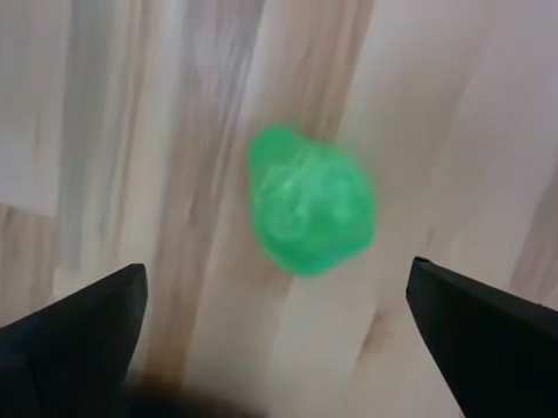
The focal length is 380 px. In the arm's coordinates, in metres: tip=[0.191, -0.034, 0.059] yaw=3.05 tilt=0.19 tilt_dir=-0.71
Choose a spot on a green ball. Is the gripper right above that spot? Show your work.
Green ball: pixel (312, 203)
Spot straight below the gripper: (281, 243)
Gap right in the picture: about 0.012 m
Gap up in the picture: about 0.016 m
Picture right, in the arm's axes = (cos(yaw), sin(yaw)) = (cos(3.05), sin(3.05)) = (-0.996, 0.091)
Picture up, in the arm's axes = (-sin(yaw), cos(yaw)) = (-0.091, -0.996)
Move = gap right * picture right + gap up * picture up = 0.012 * (-0.996, 0.091) + 0.016 * (-0.091, -0.996) = (-0.013, -0.015) m
New position = tip + move = (0.191, -0.034) + (-0.013, -0.015) = (0.178, -0.049) m
Length of the move = sqrt((-0.013)^2 + (-0.015)^2) = 0.01985 m
Lined up (within 0.02 m)? 0.01985 < 0.02, so yes
